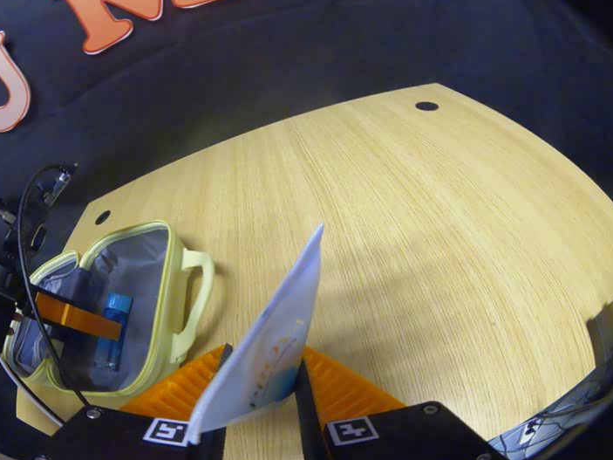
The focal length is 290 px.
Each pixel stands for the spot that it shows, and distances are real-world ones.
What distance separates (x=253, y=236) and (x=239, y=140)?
0.354 metres

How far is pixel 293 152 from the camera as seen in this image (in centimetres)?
54.2

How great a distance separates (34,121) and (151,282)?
0.576m

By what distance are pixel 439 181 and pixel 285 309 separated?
385mm

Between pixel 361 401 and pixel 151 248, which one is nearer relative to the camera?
pixel 361 401

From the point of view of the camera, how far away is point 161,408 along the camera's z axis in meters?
0.073

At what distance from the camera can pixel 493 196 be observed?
351mm

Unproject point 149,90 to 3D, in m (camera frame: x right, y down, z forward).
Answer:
(-0.317, -0.344, 0.459)

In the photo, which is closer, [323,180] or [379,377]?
[379,377]

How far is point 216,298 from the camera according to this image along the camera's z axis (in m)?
0.346

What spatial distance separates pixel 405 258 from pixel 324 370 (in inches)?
9.57

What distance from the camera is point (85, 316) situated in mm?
230

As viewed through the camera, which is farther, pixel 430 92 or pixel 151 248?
pixel 430 92

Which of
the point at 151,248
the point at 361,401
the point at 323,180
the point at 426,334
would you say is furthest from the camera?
the point at 323,180

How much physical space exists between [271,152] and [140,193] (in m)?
0.346

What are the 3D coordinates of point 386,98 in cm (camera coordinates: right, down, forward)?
(20.9, -35.6, 59.5)

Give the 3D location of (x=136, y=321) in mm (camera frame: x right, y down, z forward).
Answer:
(-223, 143, 309)

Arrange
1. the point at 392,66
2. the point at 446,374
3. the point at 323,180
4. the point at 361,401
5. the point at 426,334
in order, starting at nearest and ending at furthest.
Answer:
the point at 361,401 → the point at 446,374 → the point at 426,334 → the point at 323,180 → the point at 392,66

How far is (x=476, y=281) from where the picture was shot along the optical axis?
0.277m

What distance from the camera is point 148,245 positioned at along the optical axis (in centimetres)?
38.1

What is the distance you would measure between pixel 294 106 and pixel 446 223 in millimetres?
453

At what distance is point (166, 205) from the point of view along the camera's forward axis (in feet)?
1.731

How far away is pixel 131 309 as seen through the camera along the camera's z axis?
1.075 ft
